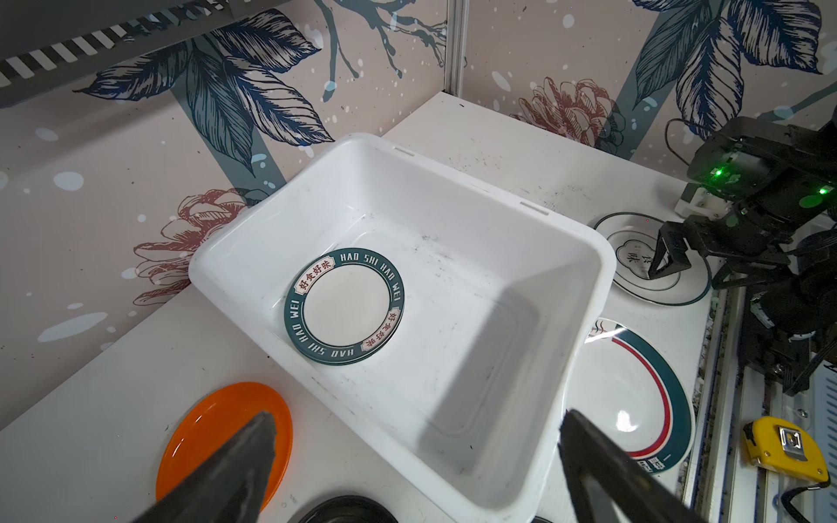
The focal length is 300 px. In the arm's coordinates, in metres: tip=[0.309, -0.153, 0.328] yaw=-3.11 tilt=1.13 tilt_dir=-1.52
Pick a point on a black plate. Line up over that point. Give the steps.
Black plate: pixel (341, 504)
Spot straight below the gripper: (425, 471)
Error right in the picture ≈ -0.095 m
Error up in the picture ≈ -0.018 m
Picture right, in the arm's axes = (cos(yaw), sin(yaw)) = (cos(-3.11), sin(-3.11)) = (-1.000, -0.032)
Picture up, in the arm's axes = (-sin(yaw), cos(yaw)) = (0.032, -1.000)
Move = error right * picture right + error up * picture up = -0.095 * (-1.000, -0.032) + (-0.018) * (0.032, -1.000) = (0.094, 0.021) m
Target = tip + move = (0.309, -0.153) + (0.094, 0.021) = (0.403, -0.132) m
Distance to move = sqrt(0.094^2 + 0.021^2) = 0.096 m
Lined up already (within 0.02 m)? 0.096 >= 0.02, so no
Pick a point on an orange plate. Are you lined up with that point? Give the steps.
Orange plate: pixel (219, 416)
Spot straight below the gripper: (425, 471)
Error right in the picture ≈ -0.264 m
Error up in the picture ≈ 0.066 m
Picture right, in the arm's axes = (cos(yaw), sin(yaw)) = (cos(-3.11), sin(-3.11)) = (-1.000, -0.032)
Picture up, in the arm's axes = (-sin(yaw), cos(yaw)) = (0.032, -1.000)
Move = error right * picture right + error up * picture up = -0.264 * (-1.000, -0.032) + 0.066 * (0.032, -1.000) = (0.266, -0.058) m
Target = tip + move = (0.309, -0.153) + (0.266, -0.058) = (0.575, -0.211) m
Distance to move = sqrt(0.266^2 + (-0.058)^2) = 0.272 m
Lined up (within 0.02 m)? 0.272 >= 0.02, so no
